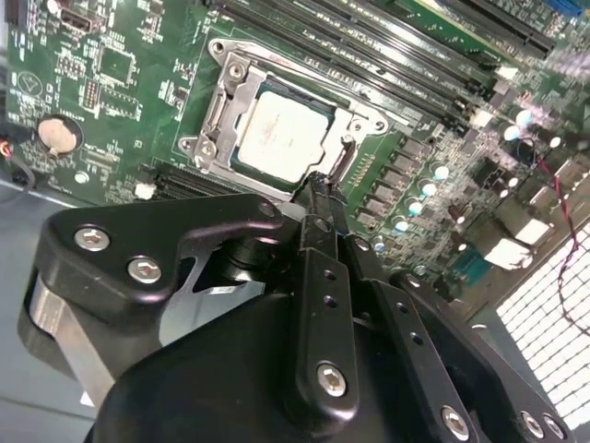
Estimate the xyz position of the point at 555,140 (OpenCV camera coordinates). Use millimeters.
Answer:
(142, -43, 195)

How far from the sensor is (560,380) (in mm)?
178

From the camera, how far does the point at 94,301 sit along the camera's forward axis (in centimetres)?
6.6

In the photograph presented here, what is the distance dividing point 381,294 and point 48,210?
0.206 meters

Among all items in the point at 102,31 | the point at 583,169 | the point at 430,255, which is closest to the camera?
the point at 102,31

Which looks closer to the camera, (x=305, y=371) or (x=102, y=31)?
(x=305, y=371)

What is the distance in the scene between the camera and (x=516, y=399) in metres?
0.082

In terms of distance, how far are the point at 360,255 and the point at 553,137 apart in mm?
153

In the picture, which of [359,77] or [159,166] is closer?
[359,77]

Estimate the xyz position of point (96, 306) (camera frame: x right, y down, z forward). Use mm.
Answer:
(-36, 16, 66)

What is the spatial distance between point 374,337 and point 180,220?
0.054 m

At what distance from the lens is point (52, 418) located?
13.5cm

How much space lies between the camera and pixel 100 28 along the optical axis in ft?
0.579

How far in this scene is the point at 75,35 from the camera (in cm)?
17.8

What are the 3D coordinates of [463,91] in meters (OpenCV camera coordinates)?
(0.088, -0.066, 0.188)

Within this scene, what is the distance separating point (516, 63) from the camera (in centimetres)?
16.3

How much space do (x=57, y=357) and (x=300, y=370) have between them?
0.174 ft

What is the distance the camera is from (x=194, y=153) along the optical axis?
0.209 meters

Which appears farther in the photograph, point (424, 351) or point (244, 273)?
point (244, 273)

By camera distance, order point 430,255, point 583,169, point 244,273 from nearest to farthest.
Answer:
1. point 244,273
2. point 583,169
3. point 430,255

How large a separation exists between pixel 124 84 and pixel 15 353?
0.135 meters

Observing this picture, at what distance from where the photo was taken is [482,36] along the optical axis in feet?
0.581

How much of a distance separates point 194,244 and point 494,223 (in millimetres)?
201
